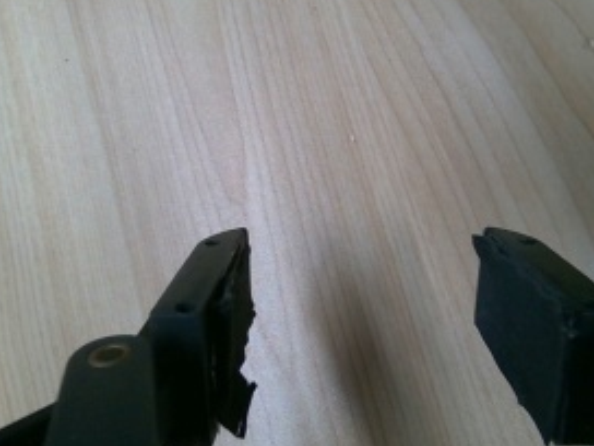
pixel <79, 230> distance from lens:
15.6cm
camera proximity pixel <239, 278> vs the light wooden desk at <193, 99>:
Pixel <239, 278>
true distance the light wooden desk at <193, 99> to pixel <359, 359>:
9.6cm
measured depth of pixel <81, 318>:
15.1cm
